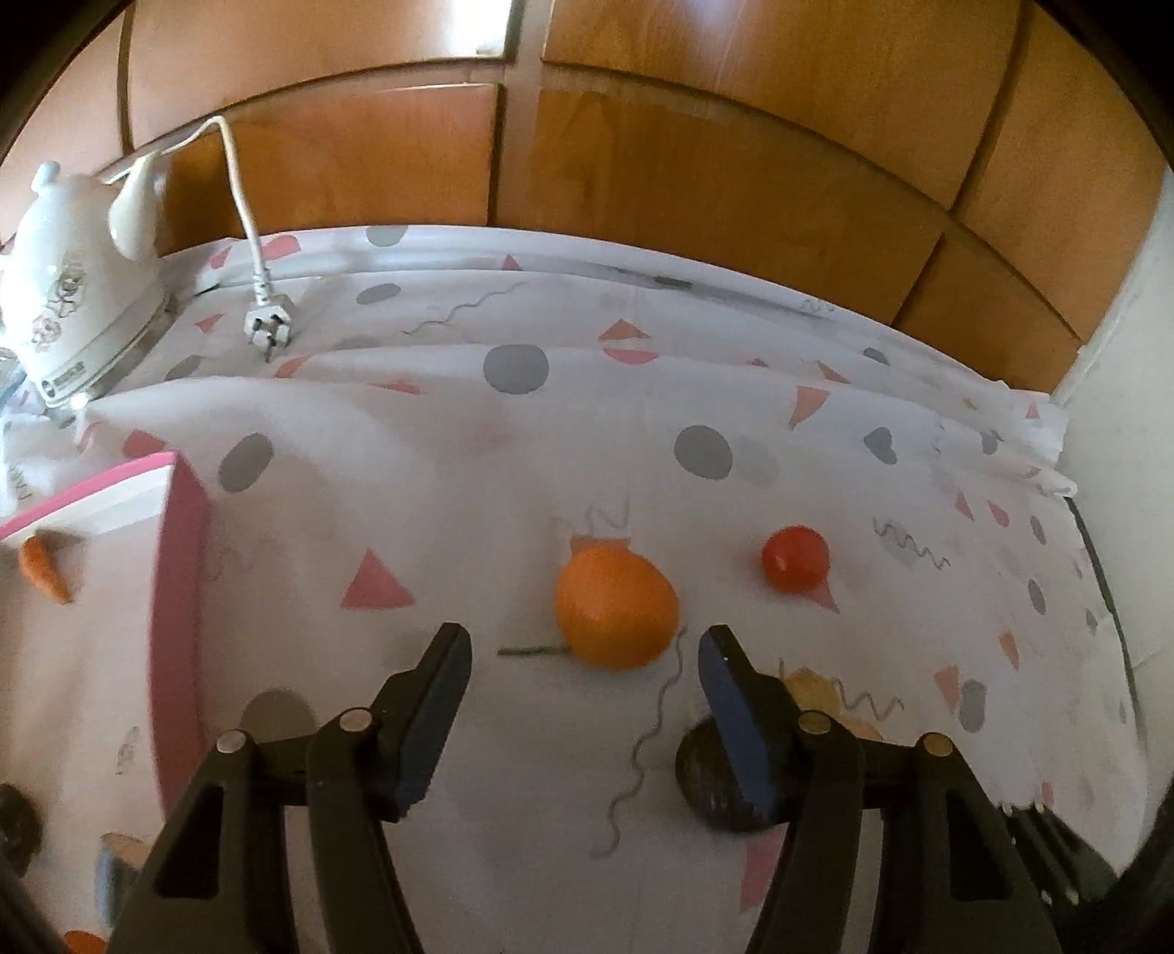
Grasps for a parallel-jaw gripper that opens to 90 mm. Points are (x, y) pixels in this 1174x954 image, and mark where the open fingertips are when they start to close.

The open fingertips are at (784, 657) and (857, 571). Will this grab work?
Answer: No

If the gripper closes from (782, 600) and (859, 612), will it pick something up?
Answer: No

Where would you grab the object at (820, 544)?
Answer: [[711, 541], [856, 592]]

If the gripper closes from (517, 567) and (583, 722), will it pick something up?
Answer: No

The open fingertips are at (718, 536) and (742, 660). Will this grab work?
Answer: No

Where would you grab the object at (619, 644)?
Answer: [[531, 568], [688, 668]]

